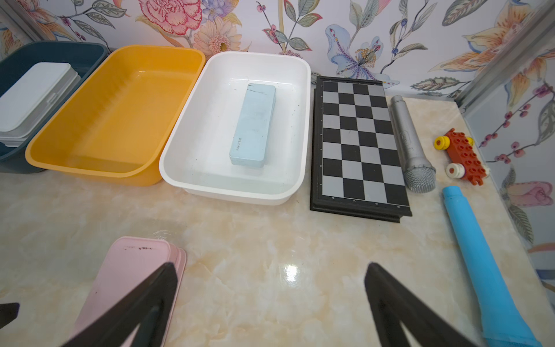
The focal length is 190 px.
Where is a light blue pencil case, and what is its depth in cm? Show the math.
Location: (253, 123)
Edge pixels: (238, 122), (269, 127)
Span in the image = sqrt((269 - 238)^2 + (127 - 122)^2) = 31 px
Physical span ≈ 6.5 cm
Distance = focal length * physical span / span in the image = 190 * 6.5 / 31 = 39.8 cm
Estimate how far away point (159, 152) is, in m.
0.344
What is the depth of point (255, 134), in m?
0.377
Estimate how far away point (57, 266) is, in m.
0.322
